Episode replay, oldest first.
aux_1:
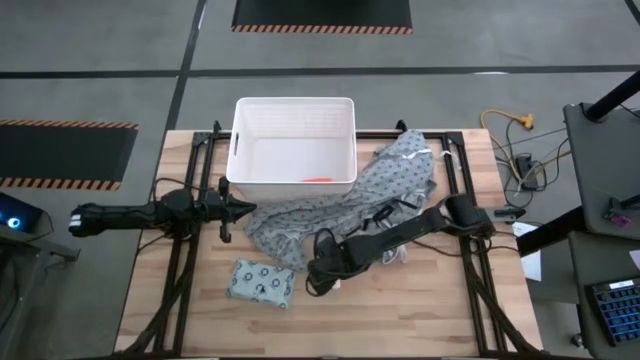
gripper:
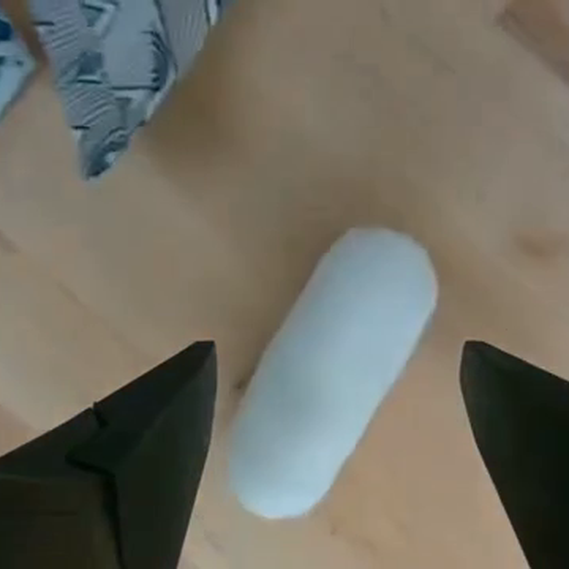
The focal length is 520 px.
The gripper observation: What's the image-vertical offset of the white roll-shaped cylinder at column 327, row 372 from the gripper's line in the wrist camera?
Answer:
0.4 inches down
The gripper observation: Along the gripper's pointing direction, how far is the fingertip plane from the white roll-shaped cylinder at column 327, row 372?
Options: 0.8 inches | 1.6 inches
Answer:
0.8 inches
